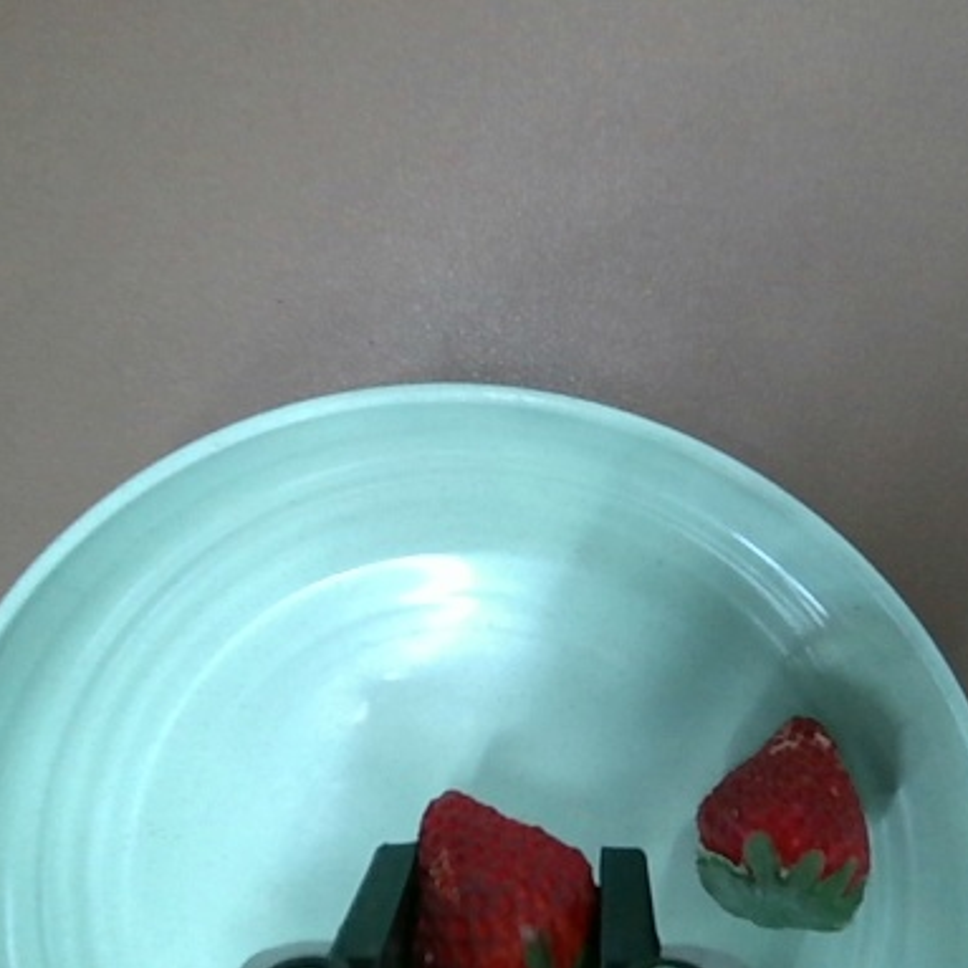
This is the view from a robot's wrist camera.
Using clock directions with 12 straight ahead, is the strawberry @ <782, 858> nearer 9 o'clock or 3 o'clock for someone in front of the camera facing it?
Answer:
9 o'clock
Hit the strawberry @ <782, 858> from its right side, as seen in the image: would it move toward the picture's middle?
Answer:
yes
